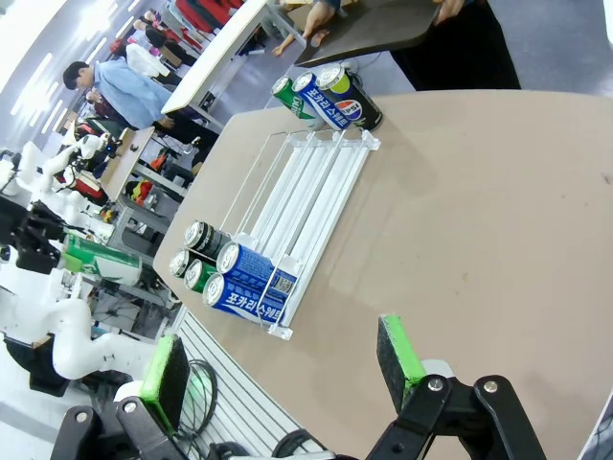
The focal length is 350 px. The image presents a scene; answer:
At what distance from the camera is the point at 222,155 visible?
1.06 m

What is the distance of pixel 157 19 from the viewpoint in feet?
12.56

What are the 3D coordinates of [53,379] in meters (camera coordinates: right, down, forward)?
(-2.230, 1.217, 2.283)

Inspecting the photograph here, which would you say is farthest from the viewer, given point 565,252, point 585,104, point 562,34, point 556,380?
point 562,34

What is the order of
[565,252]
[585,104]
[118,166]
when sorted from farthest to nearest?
1. [118,166]
2. [585,104]
3. [565,252]

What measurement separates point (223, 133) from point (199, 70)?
1189 mm

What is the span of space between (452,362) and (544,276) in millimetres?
148

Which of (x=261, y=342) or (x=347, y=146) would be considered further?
(x=347, y=146)

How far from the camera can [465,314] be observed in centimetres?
38.4

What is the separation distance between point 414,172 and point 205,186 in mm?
709

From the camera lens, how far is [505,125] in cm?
44.0

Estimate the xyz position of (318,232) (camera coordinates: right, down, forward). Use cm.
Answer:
(1.7, -1.4, 60.4)

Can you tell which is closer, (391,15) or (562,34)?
(391,15)

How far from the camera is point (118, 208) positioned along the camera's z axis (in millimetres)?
2557

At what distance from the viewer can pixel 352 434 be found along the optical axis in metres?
0.41

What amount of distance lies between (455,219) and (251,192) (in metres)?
0.52

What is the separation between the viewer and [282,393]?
51.6 cm

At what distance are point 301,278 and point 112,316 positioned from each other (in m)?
3.25

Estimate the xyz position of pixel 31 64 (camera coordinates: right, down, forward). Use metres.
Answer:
(-3.807, -2.413, 3.210)

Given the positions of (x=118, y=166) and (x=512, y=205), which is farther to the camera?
(x=118, y=166)

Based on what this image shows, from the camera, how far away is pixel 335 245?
1.874 ft

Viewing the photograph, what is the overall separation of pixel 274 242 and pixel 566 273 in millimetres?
504

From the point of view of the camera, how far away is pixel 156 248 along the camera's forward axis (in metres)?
2.94
